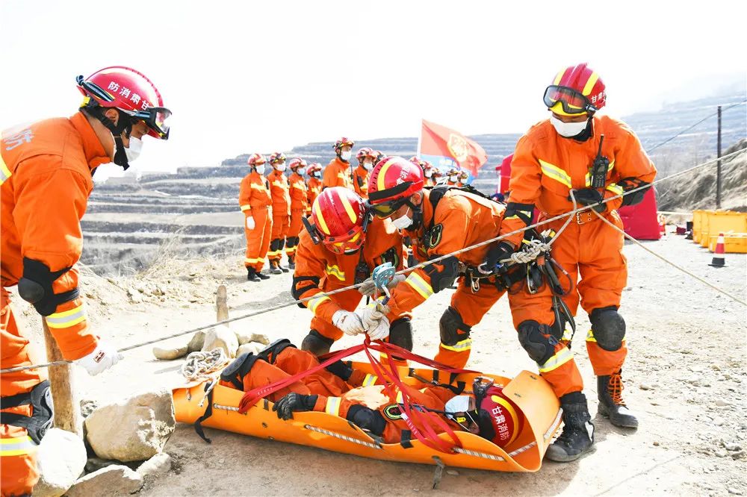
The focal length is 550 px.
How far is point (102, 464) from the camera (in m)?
3.570
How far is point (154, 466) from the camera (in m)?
3.459
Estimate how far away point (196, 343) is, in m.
6.121
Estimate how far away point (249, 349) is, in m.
5.562
